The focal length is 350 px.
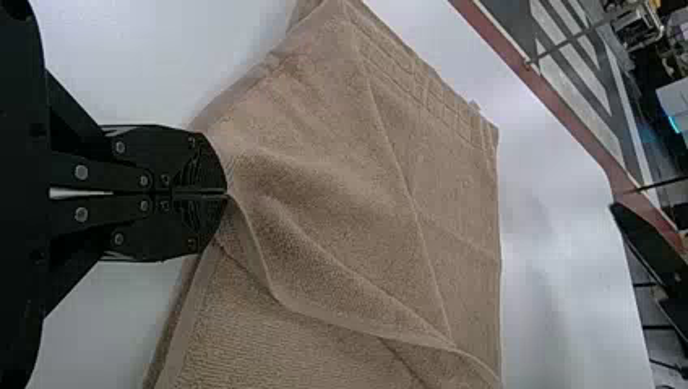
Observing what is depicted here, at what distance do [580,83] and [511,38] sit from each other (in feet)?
4.975

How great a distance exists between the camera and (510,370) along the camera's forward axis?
1.215 ft

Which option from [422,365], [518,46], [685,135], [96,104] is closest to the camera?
[96,104]

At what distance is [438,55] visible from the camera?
47.4 cm

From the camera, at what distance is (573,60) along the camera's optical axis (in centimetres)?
429.8

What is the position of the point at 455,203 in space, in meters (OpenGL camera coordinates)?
(0.124, -0.012, -0.393)

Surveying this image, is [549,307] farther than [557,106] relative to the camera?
No

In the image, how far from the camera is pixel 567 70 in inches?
157.25

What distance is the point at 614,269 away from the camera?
0.677 meters

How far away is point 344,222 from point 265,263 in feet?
0.247

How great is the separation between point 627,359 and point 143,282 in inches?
29.00

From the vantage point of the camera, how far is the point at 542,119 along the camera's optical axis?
0.669 meters

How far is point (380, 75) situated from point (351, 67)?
0.047 metres

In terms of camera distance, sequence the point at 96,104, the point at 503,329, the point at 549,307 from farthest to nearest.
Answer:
the point at 549,307
the point at 503,329
the point at 96,104

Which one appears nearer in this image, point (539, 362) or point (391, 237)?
point (391, 237)

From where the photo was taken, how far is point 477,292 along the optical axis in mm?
372

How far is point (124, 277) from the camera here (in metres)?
0.184

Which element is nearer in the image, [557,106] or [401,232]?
[401,232]

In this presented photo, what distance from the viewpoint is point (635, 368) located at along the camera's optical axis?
1.937 ft

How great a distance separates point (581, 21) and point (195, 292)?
23.107 feet

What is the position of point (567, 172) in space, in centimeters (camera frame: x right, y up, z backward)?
(42.6, 3.9, -66.7)

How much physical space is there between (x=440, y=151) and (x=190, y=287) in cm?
30.3

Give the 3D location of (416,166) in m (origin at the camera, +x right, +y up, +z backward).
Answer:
(0.075, 0.028, -0.369)
